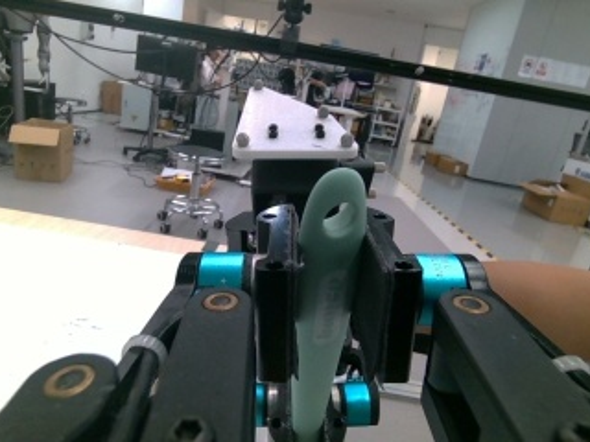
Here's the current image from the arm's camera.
Q: Distance of point column 448, row 146 from the lens?
Options: 2.98 m | 5.40 m
A: 5.40 m
Q: Can you tell if point column 314, row 365 is closer to the camera than point column 229, row 98?
Options: Yes | No
A: Yes
Q: dist point column 314, row 365 to point column 448, row 146?
Options: 25.48 m | 9.46 m | 5.77 m | 15.53 m
A: 5.77 m
